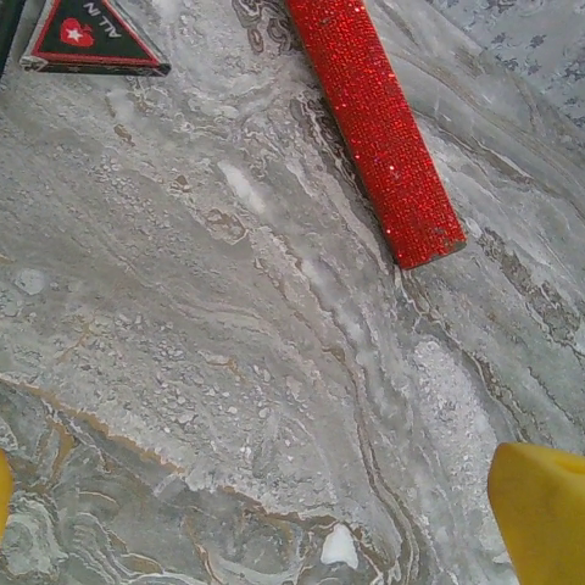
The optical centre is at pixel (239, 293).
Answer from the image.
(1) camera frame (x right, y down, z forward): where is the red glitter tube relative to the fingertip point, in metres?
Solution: 0.097, -0.074, 0.169
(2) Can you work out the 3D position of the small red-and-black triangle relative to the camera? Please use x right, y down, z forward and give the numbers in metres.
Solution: -0.070, -0.117, 0.216
